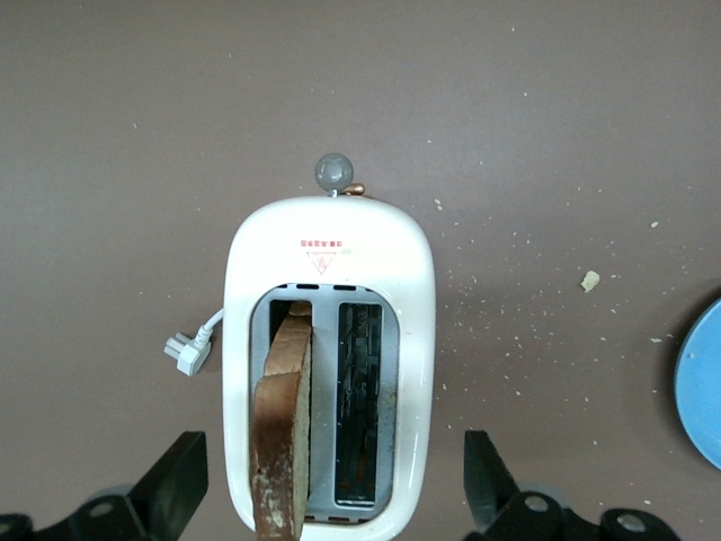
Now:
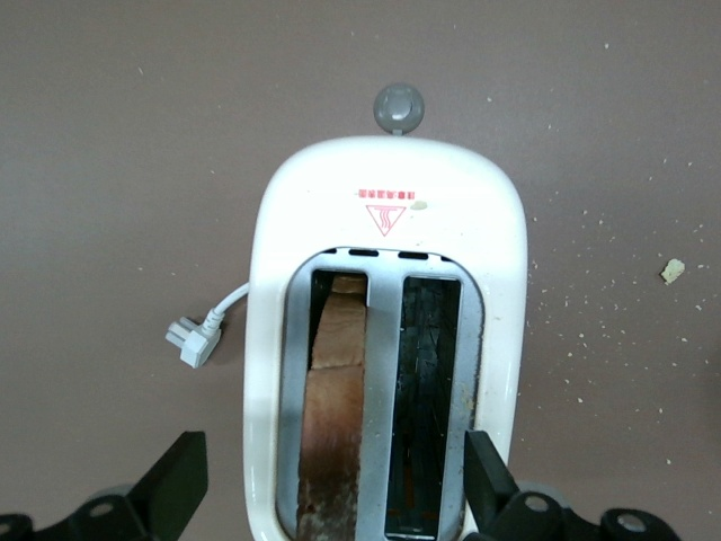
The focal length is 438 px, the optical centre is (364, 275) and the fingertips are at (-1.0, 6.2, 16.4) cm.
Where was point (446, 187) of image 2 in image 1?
[366, 236]
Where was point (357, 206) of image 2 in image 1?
[300, 253]
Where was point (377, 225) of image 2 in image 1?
[316, 266]
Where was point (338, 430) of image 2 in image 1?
[277, 418]
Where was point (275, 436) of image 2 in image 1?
[247, 428]
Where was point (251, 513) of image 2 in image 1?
[230, 479]
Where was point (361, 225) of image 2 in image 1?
[303, 267]
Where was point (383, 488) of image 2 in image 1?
[332, 465]
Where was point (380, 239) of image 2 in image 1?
[318, 276]
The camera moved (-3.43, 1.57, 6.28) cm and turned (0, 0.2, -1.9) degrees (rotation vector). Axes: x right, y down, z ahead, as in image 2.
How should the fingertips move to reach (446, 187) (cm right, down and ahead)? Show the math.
Match in image 1: (366, 236)
Lens distortion: small
Without the rotation = (366, 236) rotated by (0, -0.2, 1.9) degrees = (366, 236)
Disparity in x = 366 − 446 = -80 px
Pixels from centre = 366 − 364 = 2 px
Depth = (focal length × move right − pixels from centre × move ahead) / disparity = (438 × (-3.43) − 2 × 6.28) / (-80) = (-1502.34 − 12.56) / (-80) = -1514.9 / (-80) = 18.9 cm
Right of the camera = (x − centre x) × depth / focal length = (446 − 364) × 18.9 / 438 = 3.5 cm
Down from the camera = (y − centre y) × depth / focal length = (187 − 275) × 18.9 / 438 = -3.8 cm
From the fingertips = (right, down, depth) − fingertips = (3.5, -3.8, 18.9) − (-1.0, 6.2, 16.4) = (4.5, -10.0, 2.5) cm
Is that point where the fingertips would close? no
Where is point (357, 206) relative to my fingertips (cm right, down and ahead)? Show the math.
Match in image 1: (300, 253)
Lens distortion: small
Without the rotation = (300, 253) rotated by (0, -0.2, 1.9) degrees = (299, 251)
Disparity in x = 299 − 357 = -58 px
Pixels from centre = 299 − 364 = -65 px
Depth = (focal length × move right − pixels from centre × move ahead) / disparity = (438 × (-3.43) − (-65) × 6.28) / (-58) = (-1502.34 − (-408.2)) / (-58) = -1094.14 / (-58) = 18.9 cm
Right of the camera = (x − centre x) × depth / focal length = (357 − 364) × 18.9 / 438 = -0.3 cm
Down from the camera = (y − centre y) × depth / focal length = (206 − 275) × 18.9 / 438 = -3.0 cm
From the fingertips = (right, down, depth) − fingertips = (-0.3, -3.0, 18.9) − (-1.0, 6.2, 16.4) = (0.7, -9.2, 2.5) cm
Is that point where the fingertips would close? no
